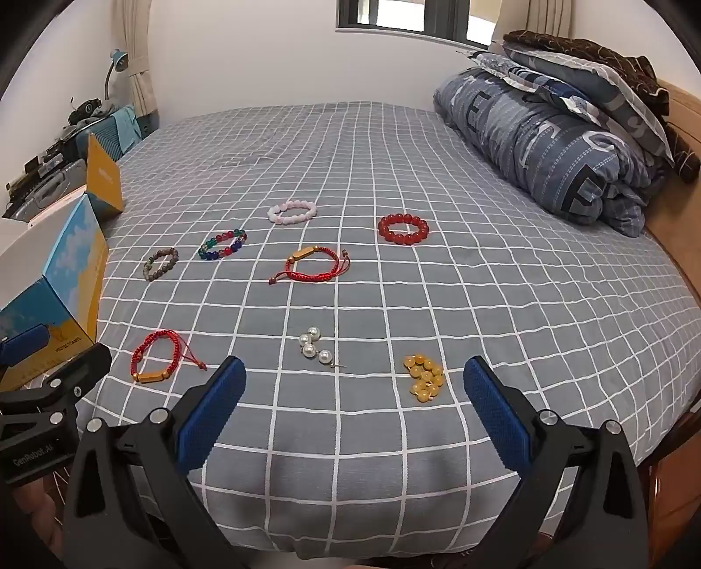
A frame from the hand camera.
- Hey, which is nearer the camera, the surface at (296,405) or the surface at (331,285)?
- The closer one is the surface at (296,405).
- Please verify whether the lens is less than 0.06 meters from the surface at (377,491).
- No
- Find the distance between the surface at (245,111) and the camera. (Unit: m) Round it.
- It's about 0.95 meters away.
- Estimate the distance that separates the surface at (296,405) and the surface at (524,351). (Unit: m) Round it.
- It's about 0.23 meters.
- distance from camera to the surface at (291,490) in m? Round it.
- About 0.14 meters.
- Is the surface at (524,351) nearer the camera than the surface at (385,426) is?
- No
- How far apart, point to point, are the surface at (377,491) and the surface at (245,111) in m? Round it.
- About 1.33 meters, straight-line.
